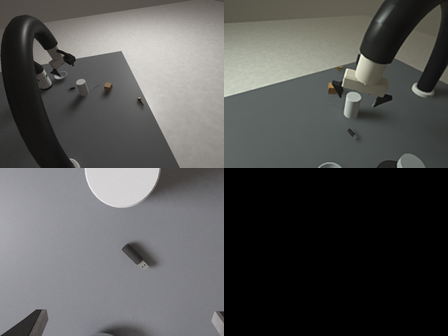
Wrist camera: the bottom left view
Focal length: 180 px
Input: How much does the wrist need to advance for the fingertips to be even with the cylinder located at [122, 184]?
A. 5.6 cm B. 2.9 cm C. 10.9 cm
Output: A
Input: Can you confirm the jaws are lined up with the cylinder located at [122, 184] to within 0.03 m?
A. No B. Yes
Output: A
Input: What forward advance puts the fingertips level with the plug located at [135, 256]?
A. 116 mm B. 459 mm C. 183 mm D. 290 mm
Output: A
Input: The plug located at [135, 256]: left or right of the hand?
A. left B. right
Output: B
